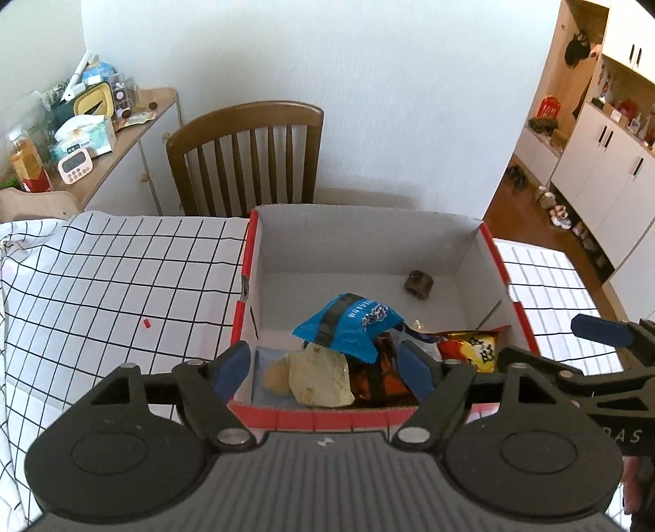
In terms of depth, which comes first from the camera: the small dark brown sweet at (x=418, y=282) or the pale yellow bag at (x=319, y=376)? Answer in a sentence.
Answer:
The pale yellow bag is closer.
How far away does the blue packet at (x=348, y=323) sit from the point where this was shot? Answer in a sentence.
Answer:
The blue packet at (x=348, y=323) sits about 236 millimeters away.
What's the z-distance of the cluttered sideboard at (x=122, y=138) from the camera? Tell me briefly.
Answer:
About 600 millimeters from the camera.
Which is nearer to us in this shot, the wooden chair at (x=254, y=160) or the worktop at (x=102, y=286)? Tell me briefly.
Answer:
Should be the worktop.
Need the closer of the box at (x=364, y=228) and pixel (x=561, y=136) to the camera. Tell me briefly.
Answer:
The box at (x=364, y=228), by the look of it.
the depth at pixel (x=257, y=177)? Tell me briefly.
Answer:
Depth: 900 millimeters.
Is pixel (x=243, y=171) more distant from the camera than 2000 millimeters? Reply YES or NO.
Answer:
NO
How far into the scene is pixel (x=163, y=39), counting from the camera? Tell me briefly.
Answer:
About 650 millimeters from the camera.
